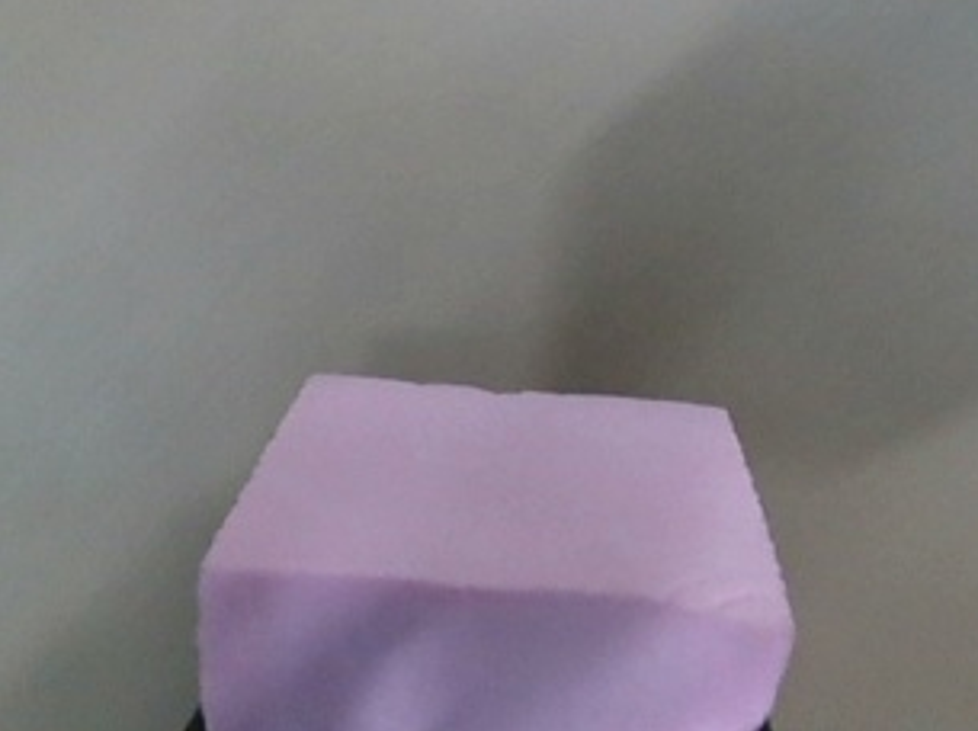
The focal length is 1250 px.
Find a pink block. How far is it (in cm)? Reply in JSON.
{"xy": [498, 617], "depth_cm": 12.9}
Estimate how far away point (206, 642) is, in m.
0.130
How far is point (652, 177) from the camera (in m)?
0.239
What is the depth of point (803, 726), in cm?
26.9
